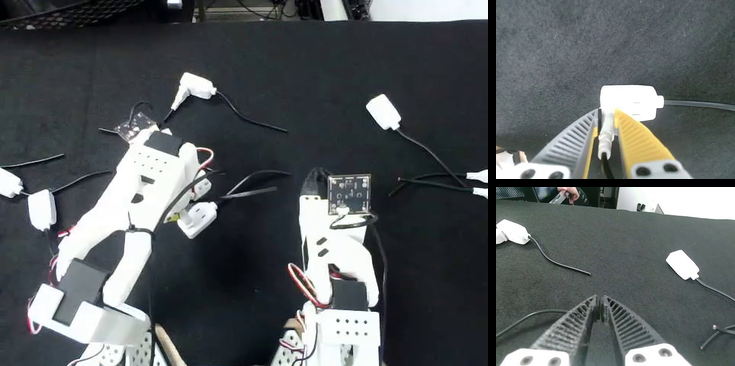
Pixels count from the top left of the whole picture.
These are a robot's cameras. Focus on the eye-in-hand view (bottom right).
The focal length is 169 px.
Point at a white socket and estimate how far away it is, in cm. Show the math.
Pixel: (682, 265)
Edge pixels: (670, 253), (696, 278)
Span in pixels = √((696 − 670)² + (278 − 253)²) = 36 px
Physical span ≈ 5.6 cm
Depth = focal length × physical span ÷ span in pixels = 169 × 5.6 ÷ 36 = 26.3 cm
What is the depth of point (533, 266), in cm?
26.0
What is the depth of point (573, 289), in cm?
23.7
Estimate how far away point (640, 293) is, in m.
0.24
